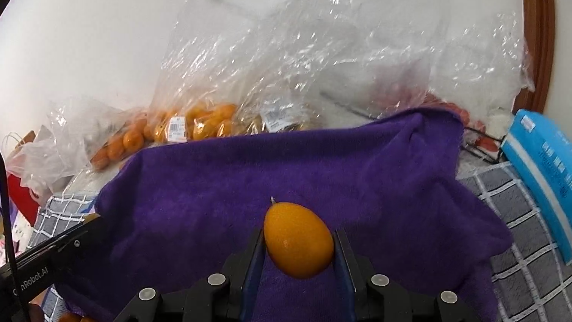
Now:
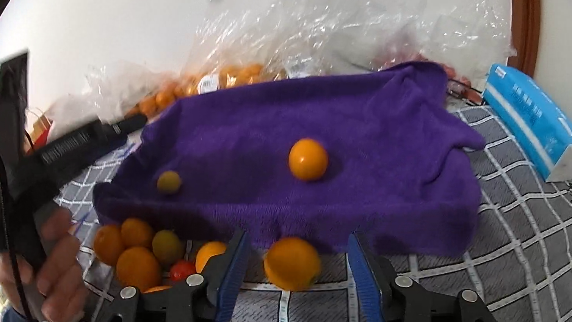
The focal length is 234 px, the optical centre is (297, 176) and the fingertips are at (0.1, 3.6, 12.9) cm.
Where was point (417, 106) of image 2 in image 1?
[430, 184]
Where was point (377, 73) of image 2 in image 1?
[377, 123]
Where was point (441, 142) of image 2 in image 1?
[460, 242]
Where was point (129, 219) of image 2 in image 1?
[86, 317]
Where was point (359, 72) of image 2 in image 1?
[353, 122]
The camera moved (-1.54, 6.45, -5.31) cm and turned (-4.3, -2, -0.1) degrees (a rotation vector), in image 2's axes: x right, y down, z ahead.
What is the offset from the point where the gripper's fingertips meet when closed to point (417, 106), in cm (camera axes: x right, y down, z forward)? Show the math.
In image 1: (430, 184)
Lens distortion: too large to triangulate
Estimated depth ≈ 20.3 cm
Right of the camera ≈ 11.9 cm
Down from the camera ≈ -6.9 cm
From the fingertips = (right, down, depth) - fingertips = (11.9, -6.9, 20.3) - (0.1, 3.6, 12.9) = (11.8, -10.5, 7.4) cm
Between the fingers? no
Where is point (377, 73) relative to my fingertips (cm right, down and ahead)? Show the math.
In image 1: (377, 123)
Lens distortion: too large to triangulate
Estimated depth ≈ 26.2 cm
Right of the camera ≈ 10.1 cm
Down from the camera ≈ -13.0 cm
From the fingertips = (right, down, depth) - fingertips = (10.1, -13.0, 26.2) - (0.1, 3.6, 12.9) = (10.0, -16.6, 13.3) cm
Between the fingers? no
